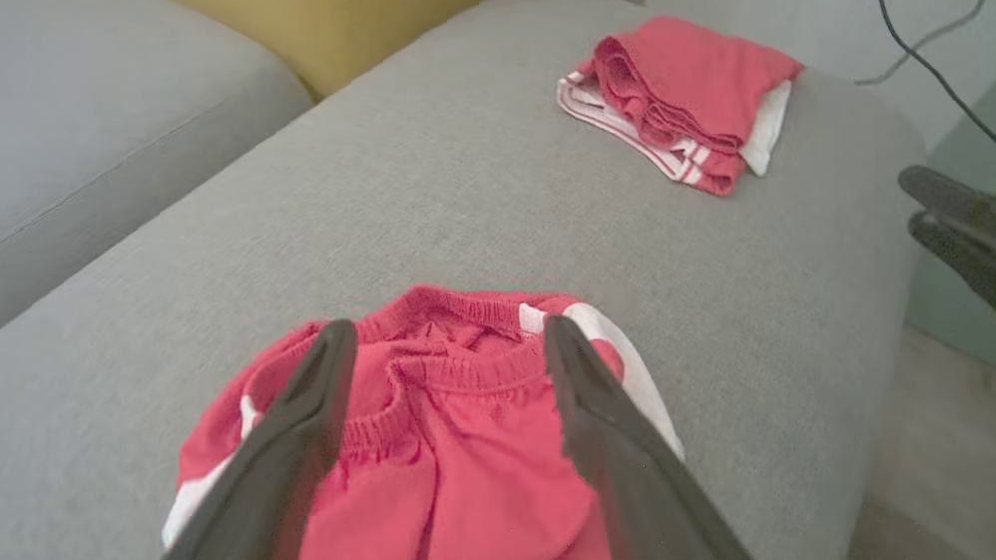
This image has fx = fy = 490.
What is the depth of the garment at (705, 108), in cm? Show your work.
Actual span ≈ 17.8 cm
Opposite edges: (582, 65), (778, 134)
Apparent span = √((778 − 582)² + (134 − 65)²) = 208 px
Depth = focal length × actual span / apparent span = 490 × 17.8 / 208 = 41.9 cm
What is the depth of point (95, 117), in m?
0.484
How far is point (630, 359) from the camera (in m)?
0.237
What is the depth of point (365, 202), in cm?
36.4
